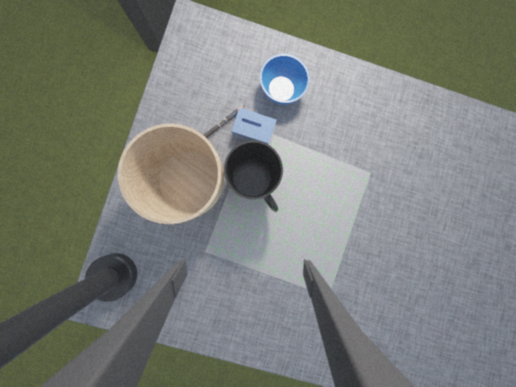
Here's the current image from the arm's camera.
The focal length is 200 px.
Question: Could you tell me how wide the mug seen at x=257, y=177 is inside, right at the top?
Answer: 92 mm

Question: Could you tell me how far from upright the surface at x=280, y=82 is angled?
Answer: 89°

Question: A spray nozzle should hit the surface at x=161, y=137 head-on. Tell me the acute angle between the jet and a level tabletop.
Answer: 2°

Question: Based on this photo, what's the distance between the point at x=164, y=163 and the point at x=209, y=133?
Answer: 112 mm

